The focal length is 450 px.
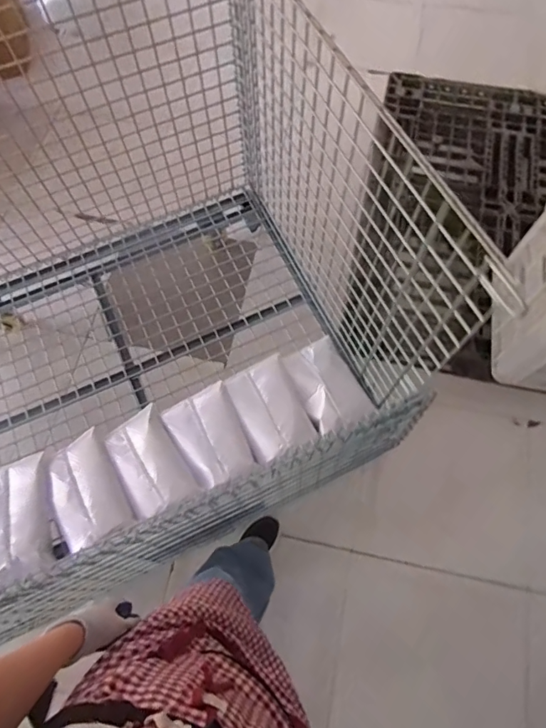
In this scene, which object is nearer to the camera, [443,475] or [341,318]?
[341,318]

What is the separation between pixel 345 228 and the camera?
39.59 inches

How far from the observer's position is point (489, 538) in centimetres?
136.9

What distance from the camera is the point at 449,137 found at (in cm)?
169.4

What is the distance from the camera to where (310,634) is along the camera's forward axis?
1.25 meters

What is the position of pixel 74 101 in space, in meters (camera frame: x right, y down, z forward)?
(-0.481, -0.636, 1.097)

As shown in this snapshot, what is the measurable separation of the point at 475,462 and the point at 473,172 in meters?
1.03

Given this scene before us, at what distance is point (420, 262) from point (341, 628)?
103.3 cm

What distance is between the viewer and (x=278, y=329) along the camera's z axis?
138.9 centimetres

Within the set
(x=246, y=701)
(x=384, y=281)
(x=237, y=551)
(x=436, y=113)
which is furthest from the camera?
(x=436, y=113)

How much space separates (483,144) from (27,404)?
5.902ft

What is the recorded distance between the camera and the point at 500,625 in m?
1.28

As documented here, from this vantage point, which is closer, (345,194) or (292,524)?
(345,194)

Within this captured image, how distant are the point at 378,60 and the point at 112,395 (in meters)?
1.99

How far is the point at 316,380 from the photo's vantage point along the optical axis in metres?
1.27

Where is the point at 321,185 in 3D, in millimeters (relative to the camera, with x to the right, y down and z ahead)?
(110, -403, 1022)

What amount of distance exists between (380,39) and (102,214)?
5.536ft

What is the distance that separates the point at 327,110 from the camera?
86.0cm

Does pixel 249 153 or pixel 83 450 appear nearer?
pixel 83 450

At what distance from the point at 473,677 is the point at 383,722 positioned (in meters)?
0.29

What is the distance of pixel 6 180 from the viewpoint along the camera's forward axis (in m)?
1.22

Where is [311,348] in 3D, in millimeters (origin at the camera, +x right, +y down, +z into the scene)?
(114, -45, 1329)

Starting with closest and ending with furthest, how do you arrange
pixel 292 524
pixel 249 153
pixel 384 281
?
pixel 384 281 < pixel 292 524 < pixel 249 153
